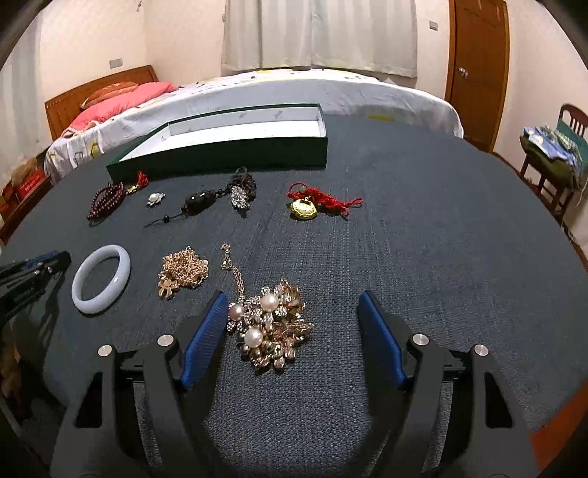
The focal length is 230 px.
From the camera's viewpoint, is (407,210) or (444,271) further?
(407,210)

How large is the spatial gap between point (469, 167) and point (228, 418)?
0.414m

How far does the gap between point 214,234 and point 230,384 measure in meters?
0.115

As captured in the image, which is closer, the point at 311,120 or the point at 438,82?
the point at 311,120

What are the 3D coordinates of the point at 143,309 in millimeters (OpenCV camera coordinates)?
(-101, 48, 121)

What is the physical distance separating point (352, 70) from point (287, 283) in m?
1.971

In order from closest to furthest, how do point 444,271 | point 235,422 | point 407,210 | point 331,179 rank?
point 235,422, point 444,271, point 407,210, point 331,179

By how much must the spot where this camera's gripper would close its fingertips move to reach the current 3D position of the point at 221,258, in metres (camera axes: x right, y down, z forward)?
(-0.052, -0.022, 0.024)

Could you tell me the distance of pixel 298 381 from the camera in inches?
3.65

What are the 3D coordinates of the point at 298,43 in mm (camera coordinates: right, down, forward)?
(37, -1546, 1323)

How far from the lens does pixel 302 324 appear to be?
4.28 inches

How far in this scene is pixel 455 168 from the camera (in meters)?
0.258

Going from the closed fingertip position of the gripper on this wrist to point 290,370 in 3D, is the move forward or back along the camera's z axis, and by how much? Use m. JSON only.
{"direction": "back", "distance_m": 0.032}

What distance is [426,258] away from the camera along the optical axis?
5.64 inches

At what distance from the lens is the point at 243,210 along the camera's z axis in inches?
7.59

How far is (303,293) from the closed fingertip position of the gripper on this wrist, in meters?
0.005

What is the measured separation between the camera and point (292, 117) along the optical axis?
388 millimetres

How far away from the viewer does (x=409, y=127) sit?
0.429 metres

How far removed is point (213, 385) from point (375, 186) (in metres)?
0.214

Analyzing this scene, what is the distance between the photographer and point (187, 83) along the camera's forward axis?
1.655 meters

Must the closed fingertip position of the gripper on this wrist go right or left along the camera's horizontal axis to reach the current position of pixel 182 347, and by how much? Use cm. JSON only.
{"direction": "left", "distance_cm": 4.2}

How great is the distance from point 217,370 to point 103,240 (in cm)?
18.8

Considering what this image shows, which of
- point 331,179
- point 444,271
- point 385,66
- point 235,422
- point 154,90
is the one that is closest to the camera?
point 235,422

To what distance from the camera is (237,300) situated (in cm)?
12.7

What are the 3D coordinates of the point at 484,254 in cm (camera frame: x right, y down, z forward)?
(16.1, 1.4, 14.1)

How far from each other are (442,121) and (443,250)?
586 mm

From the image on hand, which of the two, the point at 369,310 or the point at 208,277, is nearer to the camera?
the point at 369,310
